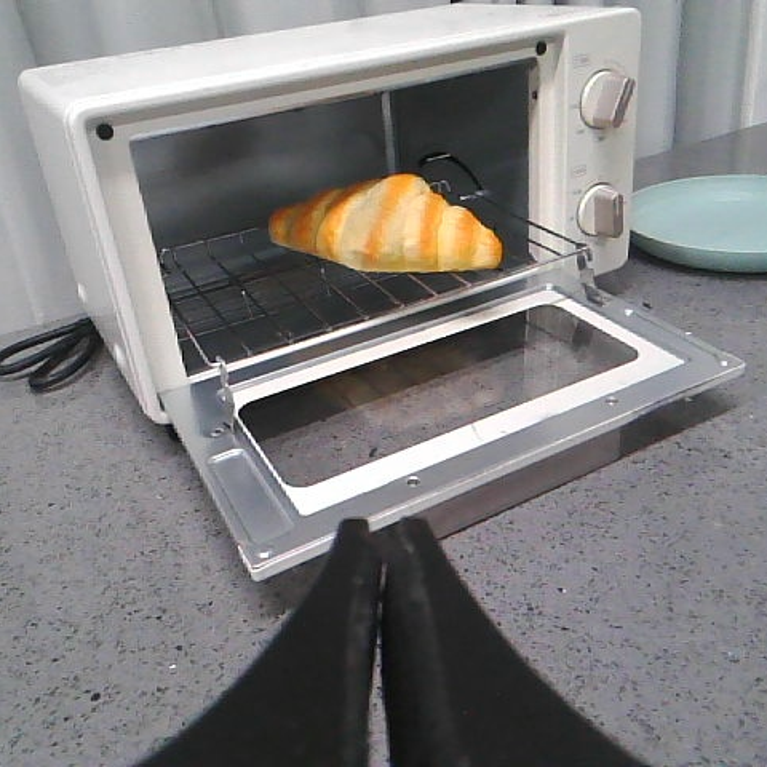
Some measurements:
Is 82 centimetres more than the distance from the fingertips to the oven at [329, 392]?
(1) No (2) Yes

2

How far ahead, along the approach direction, is the bread at [384, 224] from the gripper fingers?
(1) 9.5 centimetres (2) 18.6 centimetres (3) 71.8 centimetres (4) 36.6 centimetres

4

In which direction and by how much should the end effector translate sideways to align with the bread at [384, 224] in centimeters?

Right 0.6 centimetres.

